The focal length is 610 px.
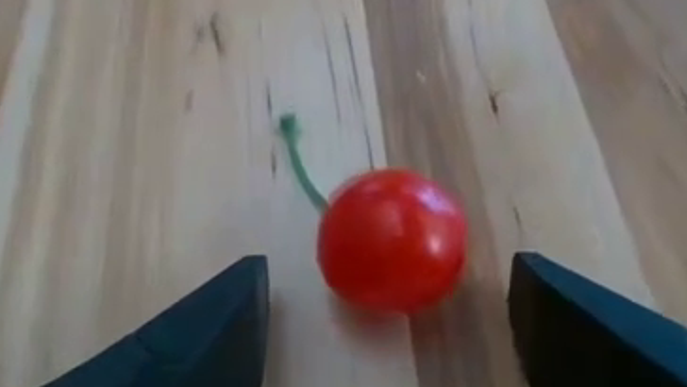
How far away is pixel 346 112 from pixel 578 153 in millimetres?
50

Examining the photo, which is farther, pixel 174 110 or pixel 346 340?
pixel 174 110

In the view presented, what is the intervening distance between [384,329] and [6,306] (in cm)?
7.2

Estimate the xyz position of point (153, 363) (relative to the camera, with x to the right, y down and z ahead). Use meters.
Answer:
(-0.021, 0.019, 0.067)

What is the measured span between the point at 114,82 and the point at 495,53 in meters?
0.090

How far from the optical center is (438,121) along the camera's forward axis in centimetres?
13.3

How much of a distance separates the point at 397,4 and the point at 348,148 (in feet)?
0.145

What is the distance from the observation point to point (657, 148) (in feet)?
0.417

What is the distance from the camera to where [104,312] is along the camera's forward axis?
0.115 meters

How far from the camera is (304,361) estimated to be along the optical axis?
0.358ft

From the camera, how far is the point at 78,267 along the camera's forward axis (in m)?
0.120

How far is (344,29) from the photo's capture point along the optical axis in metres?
0.148

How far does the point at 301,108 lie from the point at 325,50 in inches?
0.71

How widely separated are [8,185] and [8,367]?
0.040 metres

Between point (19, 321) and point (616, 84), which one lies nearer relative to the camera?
point (19, 321)

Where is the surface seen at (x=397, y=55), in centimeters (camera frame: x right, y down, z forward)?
(1.3, -3.2, 14.3)

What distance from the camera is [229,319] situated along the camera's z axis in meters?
0.079

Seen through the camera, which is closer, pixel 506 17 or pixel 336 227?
pixel 336 227

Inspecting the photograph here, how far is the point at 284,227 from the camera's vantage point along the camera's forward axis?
0.122 m

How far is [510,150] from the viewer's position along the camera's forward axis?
0.421ft

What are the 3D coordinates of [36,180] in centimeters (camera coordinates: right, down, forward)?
(-6.6, -0.3, 13.1)
